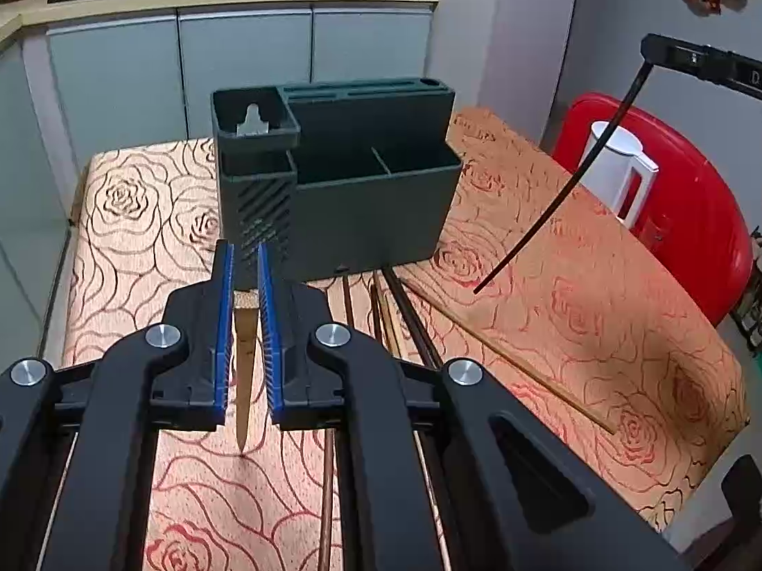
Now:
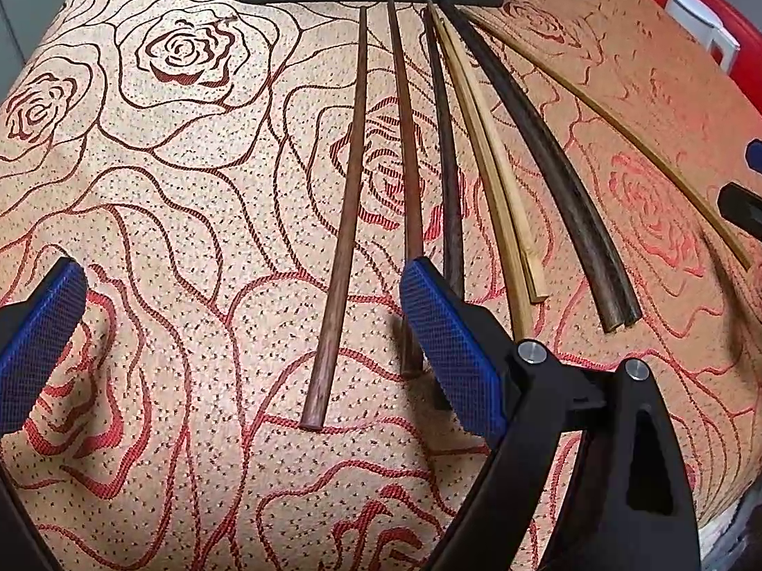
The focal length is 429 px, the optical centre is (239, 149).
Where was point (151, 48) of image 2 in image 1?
hidden
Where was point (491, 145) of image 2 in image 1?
hidden
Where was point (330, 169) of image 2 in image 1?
[314, 446]
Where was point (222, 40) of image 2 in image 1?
hidden
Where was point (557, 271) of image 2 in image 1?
hidden
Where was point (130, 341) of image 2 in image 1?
[220, 557]
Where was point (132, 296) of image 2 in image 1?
[215, 535]
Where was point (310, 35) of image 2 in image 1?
hidden
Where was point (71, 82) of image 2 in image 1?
hidden
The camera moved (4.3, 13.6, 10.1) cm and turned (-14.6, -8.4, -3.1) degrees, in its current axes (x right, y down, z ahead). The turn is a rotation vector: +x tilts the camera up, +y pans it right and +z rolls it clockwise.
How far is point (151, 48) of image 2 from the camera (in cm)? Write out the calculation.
In image 1: hidden, so can't triangulate
Estimated depth ≈ 25.7 cm
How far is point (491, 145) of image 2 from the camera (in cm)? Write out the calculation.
In image 1: hidden, so can't triangulate
Estimated depth ≈ 17.5 cm
